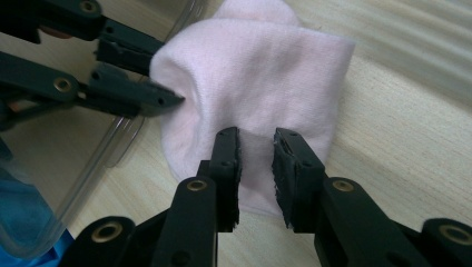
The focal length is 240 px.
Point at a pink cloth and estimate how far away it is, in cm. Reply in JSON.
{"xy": [254, 69], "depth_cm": 8.3}
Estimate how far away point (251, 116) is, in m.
0.091
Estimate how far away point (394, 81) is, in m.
0.108
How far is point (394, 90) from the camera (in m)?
0.107
